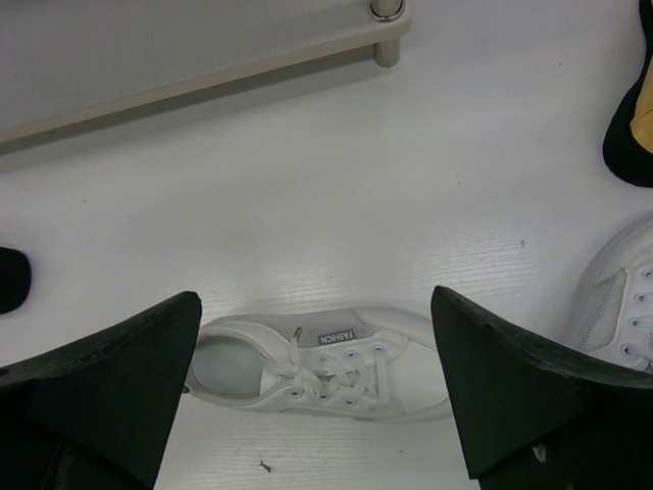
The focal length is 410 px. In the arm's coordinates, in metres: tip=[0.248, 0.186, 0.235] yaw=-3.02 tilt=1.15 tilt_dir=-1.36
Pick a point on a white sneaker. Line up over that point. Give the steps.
White sneaker: pixel (361, 362)
Going straight down, the gripper lands at: (361, 329)
Gap right in the image ≈ 0.000 m
Gap up in the image ≈ -0.024 m
Image right, in the arm's axes = (cos(yaw), sin(yaw)) = (cos(-3.02), sin(-3.02)) = (-0.993, -0.121)
Image up, in the arm's axes = (-sin(yaw), cos(yaw)) = (0.121, -0.993)
Move = gap right * image right + gap up * image up = 0.000 * (-0.993, -0.121) + (-0.024) * (0.121, -0.993) = (-0.003, 0.024) m
New position = tip + move = (0.248, 0.186) + (-0.003, 0.024) = (0.245, 0.210) m
Length of the move = sqrt((-0.003)^2 + 0.024^2) = 0.024 m
Lined up before the move (within 0.02 m)? 0.024 >= 0.02, so no
